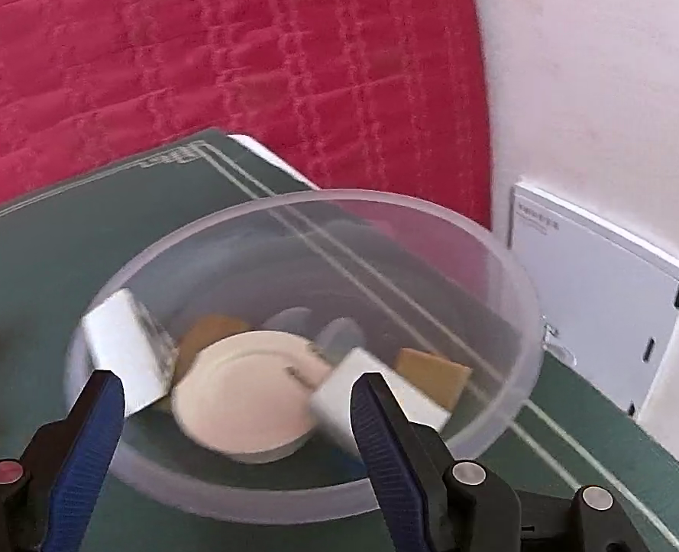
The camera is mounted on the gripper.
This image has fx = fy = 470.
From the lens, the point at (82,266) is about 337 mm away.
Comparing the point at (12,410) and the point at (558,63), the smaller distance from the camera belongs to the point at (12,410).
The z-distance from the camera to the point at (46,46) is 451 mm.
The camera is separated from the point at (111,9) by 472 mm.
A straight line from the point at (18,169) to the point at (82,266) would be 290 mm long.
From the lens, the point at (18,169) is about 495 mm away.
